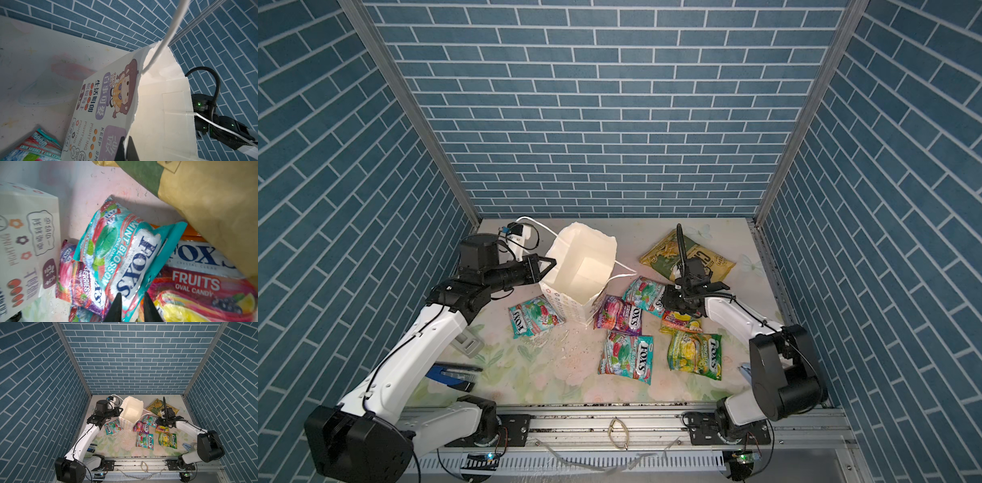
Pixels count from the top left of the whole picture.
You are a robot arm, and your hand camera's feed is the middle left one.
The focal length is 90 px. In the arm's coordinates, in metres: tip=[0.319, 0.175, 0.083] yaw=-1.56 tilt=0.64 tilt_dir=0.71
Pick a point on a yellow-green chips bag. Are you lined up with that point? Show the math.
Yellow-green chips bag: at (209, 195)
Spot straight below the gripper: (134, 292)
Gap right in the picture ≈ 0.064 m
Gap up in the picture ≈ 0.081 m
Picture right, in the arm's axes = (cos(yaw), sin(yaw)) = (cos(-1.56), sin(-1.56)) = (0.011, -1.000)
Picture up, in the arm's axes = (-sin(yaw), cos(yaw)) = (1.000, 0.011)
Move = gap right × picture right + gap up × picture up = 0.064 × (0.011, -1.000) + 0.081 × (1.000, 0.011) = (0.082, -0.063) m
New position = tip + move = (0.319, 0.175) + (0.082, -0.063) = (0.401, 0.112) m
Distance to move = √(0.082² + (-0.063)²) = 0.103 m
Lined up (within 0.02 m)? 0.103 ≥ 0.02, so no
